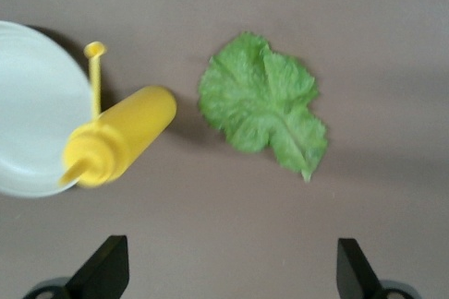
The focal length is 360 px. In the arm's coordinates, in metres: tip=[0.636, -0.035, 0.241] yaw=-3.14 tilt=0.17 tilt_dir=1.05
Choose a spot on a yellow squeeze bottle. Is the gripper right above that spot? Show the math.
Yellow squeeze bottle: pixel (103, 146)
Spot straight below the gripper: (264, 118)
Error right in the picture: about -0.105 m
Error up in the picture: about 0.015 m (as if seen from straight overhead; perspective puts the point's pixel below the landing spot)
Picture right, in the arm's axes = (cos(yaw), sin(yaw)) = (cos(-3.14), sin(-3.14)) = (-1.000, -0.002)
Picture up, in the arm's axes = (-sin(yaw), cos(yaw)) = (0.002, -1.000)
Move = error right * picture right + error up * picture up = -0.105 * (-1.000, -0.002) + 0.015 * (0.002, -1.000) = (0.105, -0.015) m
New position = tip + move = (0.636, -0.035) + (0.105, -0.015) = (0.741, -0.050) m
Distance to move = sqrt(0.105^2 + (-0.015)^2) = 0.106 m
Lined up (within 0.02 m)? 0.106 >= 0.02, so no
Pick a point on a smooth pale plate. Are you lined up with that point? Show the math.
Smooth pale plate: pixel (26, 91)
Spot straight below the gripper: (264, 118)
Error right in the picture: about -0.267 m
Error up in the picture: about 0.025 m
Picture right, in the arm's axes = (cos(yaw), sin(yaw)) = (cos(-3.14), sin(-3.14)) = (-1.000, -0.002)
Picture up, in the arm's axes = (-sin(yaw), cos(yaw)) = (0.002, -1.000)
Move = error right * picture right + error up * picture up = -0.267 * (-1.000, -0.002) + 0.025 * (0.002, -1.000) = (0.267, -0.024) m
New position = tip + move = (0.636, -0.035) + (0.267, -0.024) = (0.903, -0.059) m
Distance to move = sqrt(0.267^2 + (-0.024)^2) = 0.268 m
Lined up (within 0.02 m)? 0.268 >= 0.02, so no
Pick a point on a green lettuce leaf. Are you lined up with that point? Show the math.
Green lettuce leaf: pixel (258, 91)
Spot straight below the gripper: (264, 118)
Error right in the picture: about -0.006 m
Error up in the picture: about 0.027 m
Picture right, in the arm's axes = (cos(yaw), sin(yaw)) = (cos(-3.14), sin(-3.14)) = (-1.000, -0.002)
Picture up, in the arm's axes = (-sin(yaw), cos(yaw)) = (0.002, -1.000)
Move = error right * picture right + error up * picture up = -0.006 * (-1.000, -0.002) + 0.027 * (0.002, -1.000) = (0.006, -0.027) m
New position = tip + move = (0.636, -0.035) + (0.006, -0.027) = (0.642, -0.062) m
Distance to move = sqrt(0.006^2 + (-0.027)^2) = 0.028 m
Lined up (within 0.02 m)? 0.028 >= 0.02, so no
